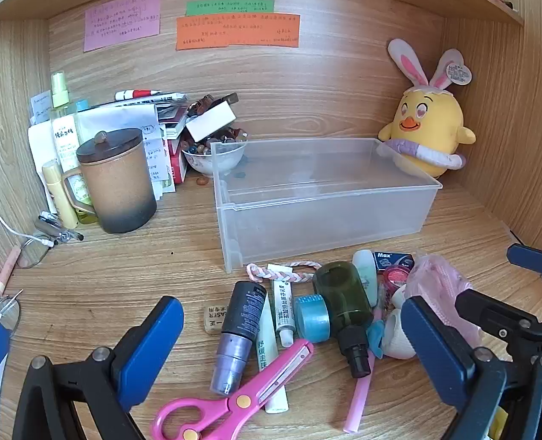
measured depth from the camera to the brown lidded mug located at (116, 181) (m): 0.261
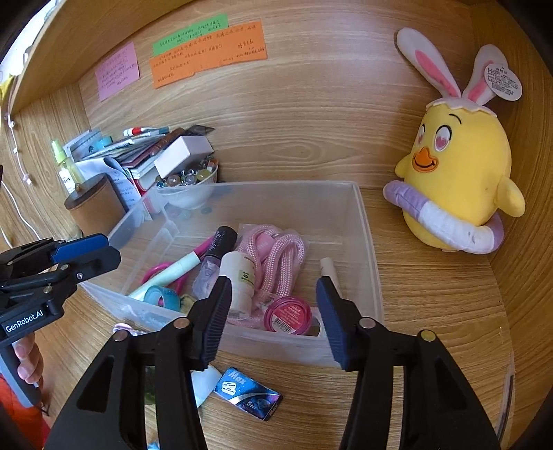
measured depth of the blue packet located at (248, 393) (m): 0.128
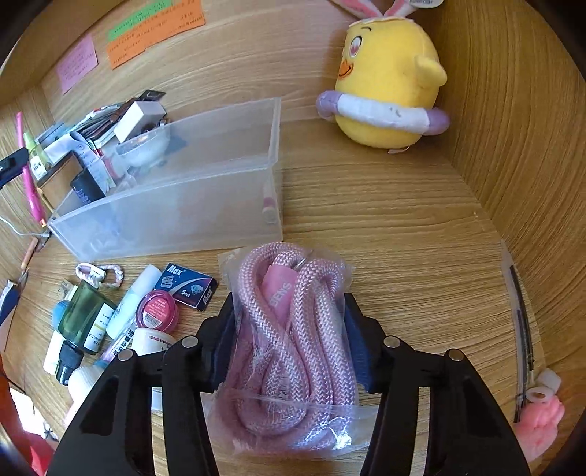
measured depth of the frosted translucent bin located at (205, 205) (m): 0.141
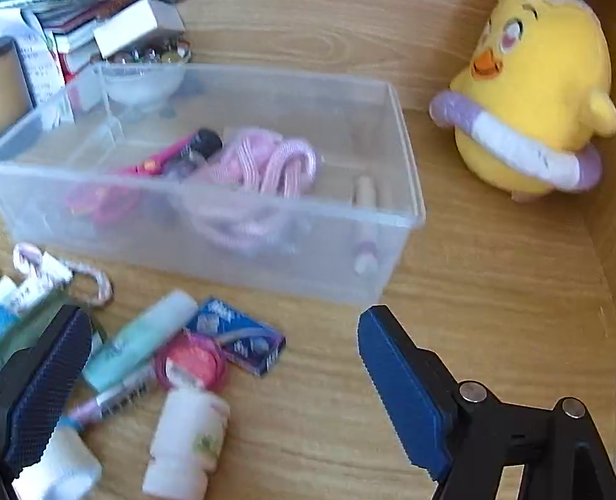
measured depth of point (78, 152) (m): 0.280
